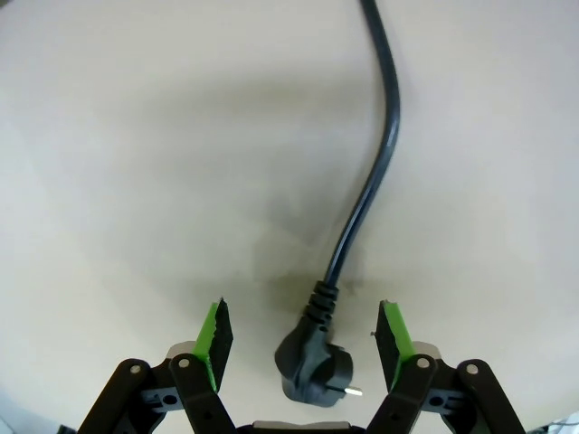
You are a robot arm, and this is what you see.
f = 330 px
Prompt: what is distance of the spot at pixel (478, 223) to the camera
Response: 151 millimeters

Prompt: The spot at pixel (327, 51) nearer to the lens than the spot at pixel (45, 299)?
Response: Yes

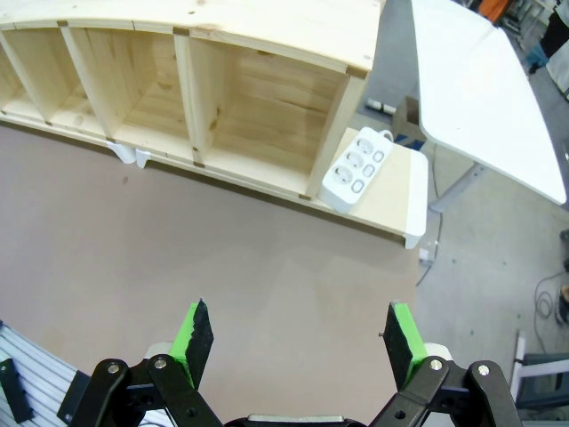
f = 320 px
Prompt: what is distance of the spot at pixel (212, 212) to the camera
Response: 572 millimeters

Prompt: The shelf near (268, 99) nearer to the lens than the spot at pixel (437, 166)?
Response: Yes

